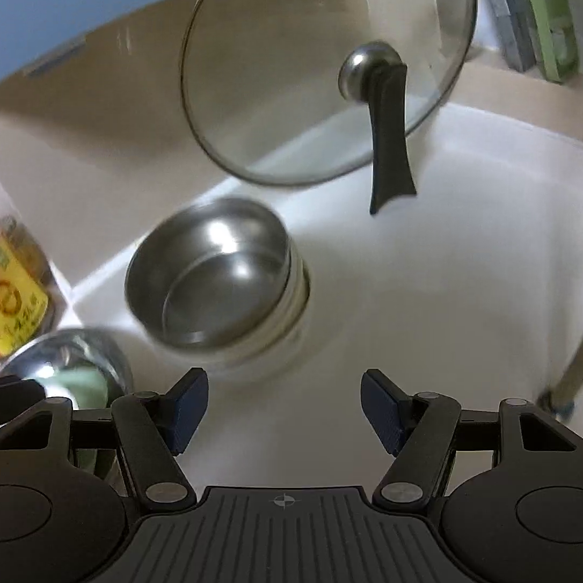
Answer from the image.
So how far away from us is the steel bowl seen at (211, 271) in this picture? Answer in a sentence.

The steel bowl seen at (211, 271) lies at roughly 0.297 meters from the camera.

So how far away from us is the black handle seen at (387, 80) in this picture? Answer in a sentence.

The black handle seen at (387, 80) lies at roughly 0.303 meters from the camera.

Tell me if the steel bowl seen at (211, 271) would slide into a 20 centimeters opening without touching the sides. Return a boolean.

True

